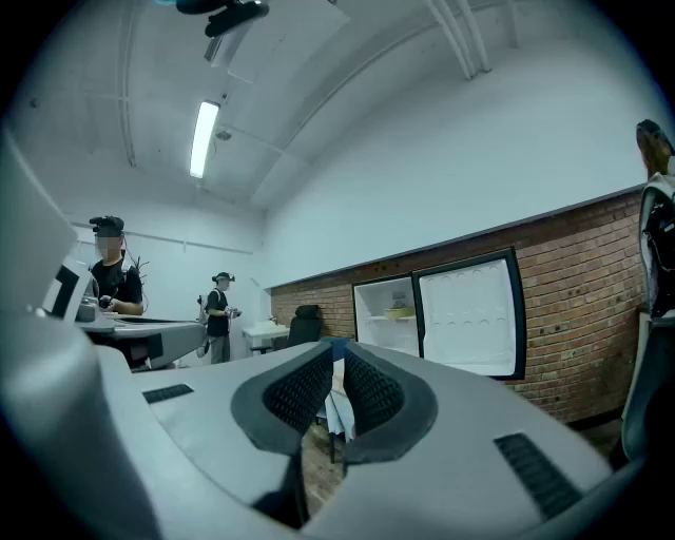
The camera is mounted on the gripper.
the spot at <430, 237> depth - 918 millimetres
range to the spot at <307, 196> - 2035 millimetres
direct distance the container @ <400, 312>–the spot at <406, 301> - 176 millimetres
